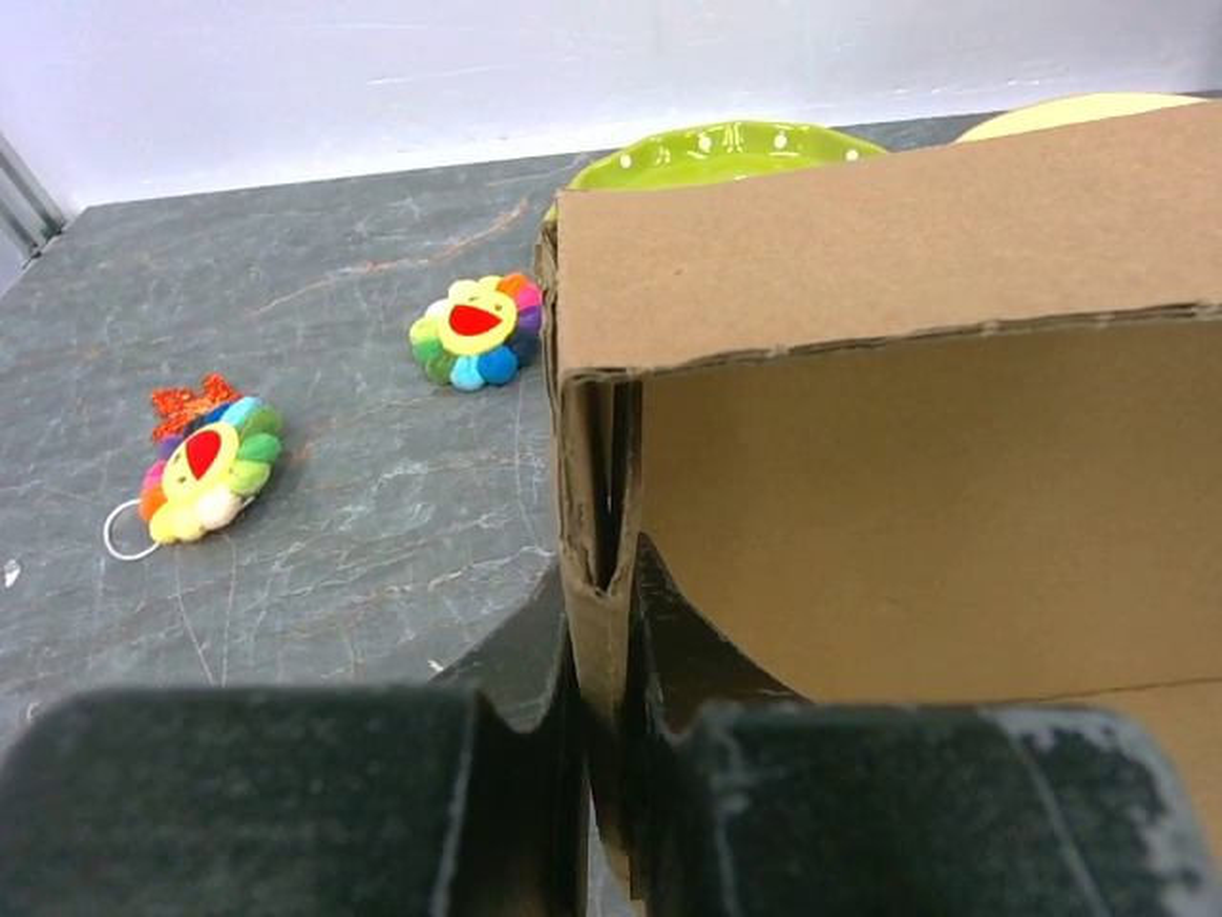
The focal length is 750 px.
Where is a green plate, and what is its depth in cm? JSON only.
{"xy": [728, 151], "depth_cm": 44.8}
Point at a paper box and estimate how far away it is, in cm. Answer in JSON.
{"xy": [919, 530], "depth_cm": 16.4}
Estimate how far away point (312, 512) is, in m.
0.32
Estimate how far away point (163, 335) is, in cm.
42.3
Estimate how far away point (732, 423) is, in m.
0.15
